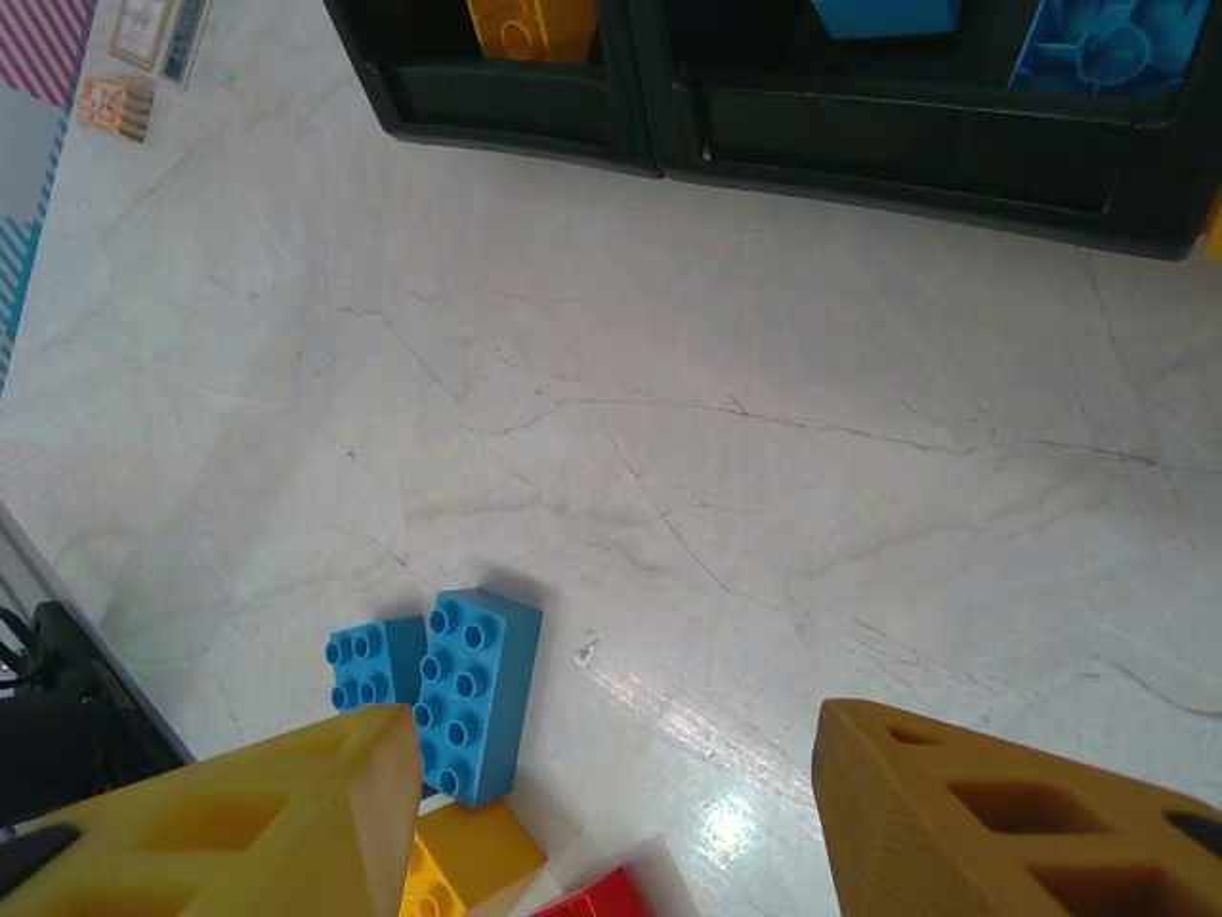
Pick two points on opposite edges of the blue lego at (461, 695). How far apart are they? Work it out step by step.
True size ~ 3.6 cm
Edge pixels: (422, 689), (525, 707)
Size in the image = sqrt((525 - 422)**2 + (707 - 689)**2) = 105 px
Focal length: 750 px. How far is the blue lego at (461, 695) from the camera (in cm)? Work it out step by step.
Distance = focal length * true size / size in the image = 750 * 3.6 / 105 = 25.7 cm
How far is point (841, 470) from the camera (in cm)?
20.0
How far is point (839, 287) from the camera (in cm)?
20.3
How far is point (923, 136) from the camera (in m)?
0.15
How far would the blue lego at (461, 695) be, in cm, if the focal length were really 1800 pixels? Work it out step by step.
Distance = focal length * true size / size in the image = 1800 * 3.6 / 105 = 61.7 cm
